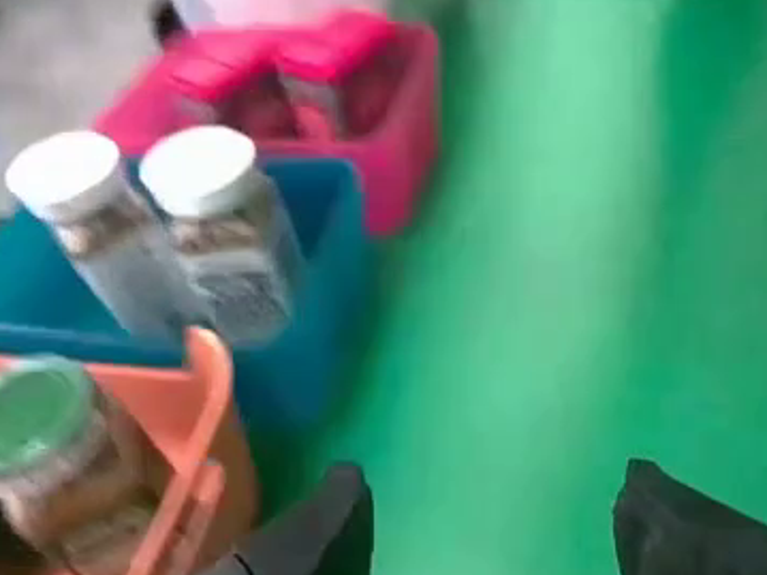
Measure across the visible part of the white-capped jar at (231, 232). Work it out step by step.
True size ≈ 5.2 cm
Edges: (177, 256), (285, 210)
Apparent size = √((285 - 177)² + (256 - 210)²) = 117 px
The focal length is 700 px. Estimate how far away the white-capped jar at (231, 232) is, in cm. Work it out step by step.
Depth = focal length × true size / apparent size = 700 × 5.2 / 117 = 31.1 cm
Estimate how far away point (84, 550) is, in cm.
22.9
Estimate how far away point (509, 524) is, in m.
0.29
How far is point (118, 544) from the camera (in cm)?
23.2
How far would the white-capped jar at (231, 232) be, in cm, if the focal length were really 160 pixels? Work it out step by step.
Depth = focal length × true size / apparent size = 160 × 5.2 / 117 = 7.1 cm
